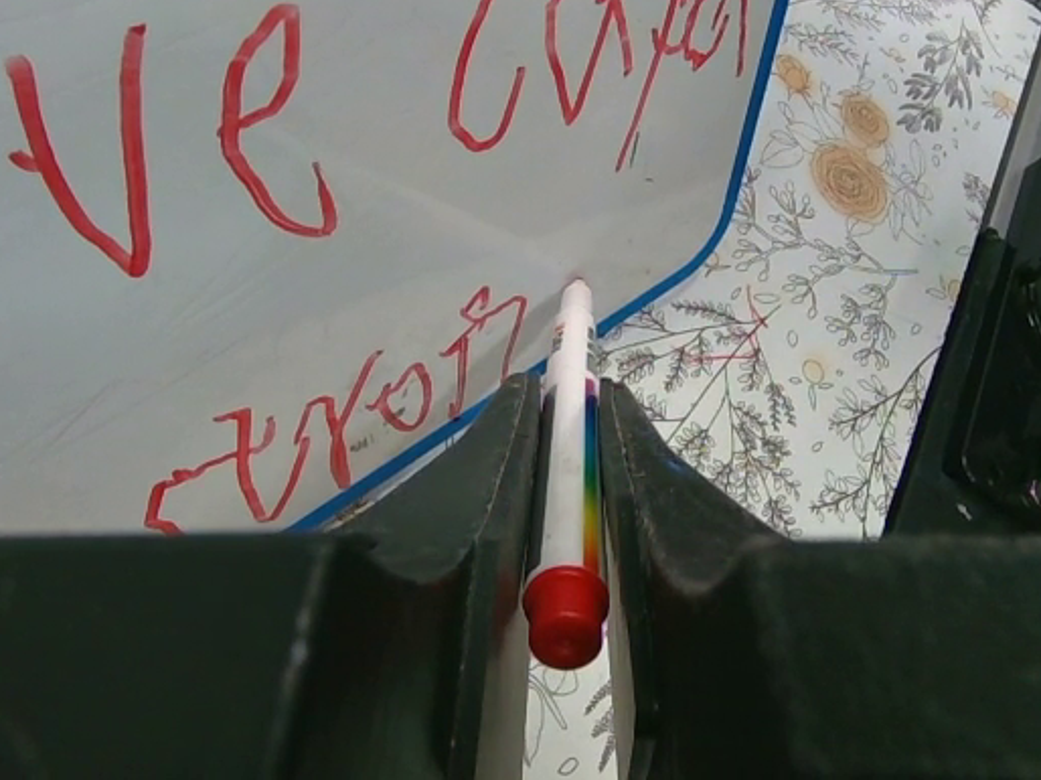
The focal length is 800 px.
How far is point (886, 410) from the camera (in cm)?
29.0
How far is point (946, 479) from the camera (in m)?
0.289
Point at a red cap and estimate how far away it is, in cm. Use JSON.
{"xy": [564, 602], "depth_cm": 9.1}
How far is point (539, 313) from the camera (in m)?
0.212
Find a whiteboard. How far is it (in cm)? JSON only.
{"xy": [312, 82], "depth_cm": 12.4}
